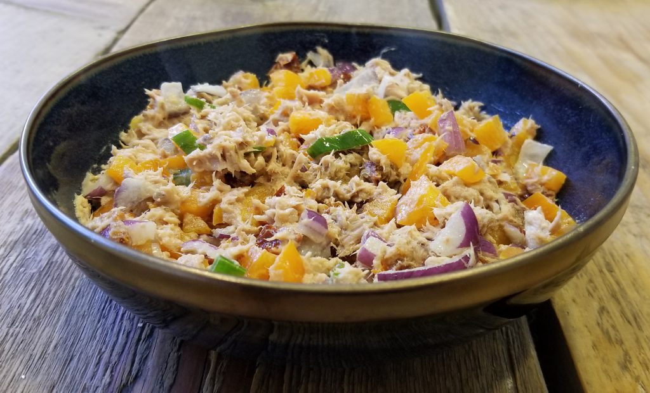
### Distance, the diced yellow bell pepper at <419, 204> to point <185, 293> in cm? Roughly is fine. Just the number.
9

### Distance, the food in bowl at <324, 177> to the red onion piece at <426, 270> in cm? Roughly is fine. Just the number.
6

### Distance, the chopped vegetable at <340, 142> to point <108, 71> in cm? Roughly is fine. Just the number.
10

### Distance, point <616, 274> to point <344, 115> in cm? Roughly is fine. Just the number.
12

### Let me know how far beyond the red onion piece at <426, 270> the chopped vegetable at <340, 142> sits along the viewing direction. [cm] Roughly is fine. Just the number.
5

